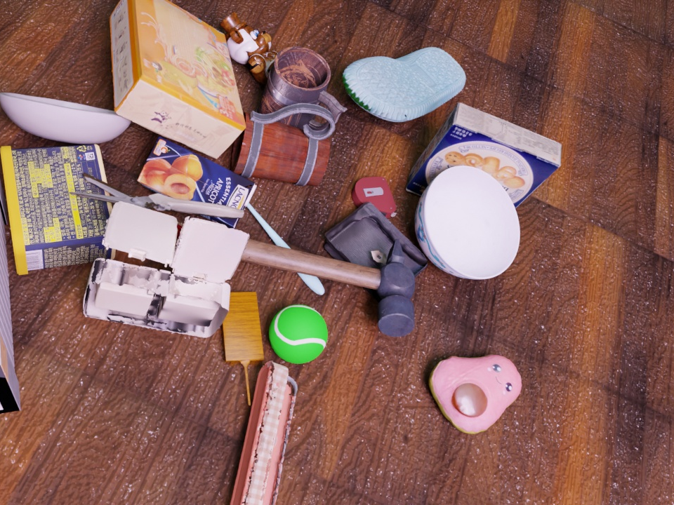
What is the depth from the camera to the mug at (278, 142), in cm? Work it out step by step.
Opposite edges: (239, 147), (329, 147)
Physical span parallel to the image plane ≈ 11.2 cm
Span in pixels = 329 − 239 = 90 px
Focal length ≈ 640 px
Distance = focal length × physical span ÷ span in pixels = 640 × 11.2 ÷ 90 = 79.6 cm
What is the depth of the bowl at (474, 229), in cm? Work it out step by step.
Opposite edges: (465, 165), (465, 279)
Physical span parallel to the image plane ≈ 14.5 cm
Span in pixels = 279 − 165 = 114 px
Distance = focal length × physical span ÷ span in pixels = 640 × 14.5 ÷ 114 = 81.4 cm
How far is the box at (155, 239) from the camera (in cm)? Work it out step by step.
Opposite edges: (93, 264), (230, 293)
Physical span parallel to the image plane ≈ 14.1 cm
Span in pixels = √((230 − 93)² + (293 − 264)²) = 140 px
Distance = focal length × physical span ÷ span in pixels = 640 × 14.1 ÷ 140 = 64.5 cm
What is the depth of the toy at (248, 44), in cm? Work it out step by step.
Opposite edges: (221, 21), (270, 64)
Physical span parallel to the image plane ≈ 9.1 cm
Span in pixels = √((270 − 221)² + (64 − 21)²) = 65 px
Distance = focal length × physical span ÷ span in pixels = 640 × 9.1 ÷ 65 = 89.6 cm
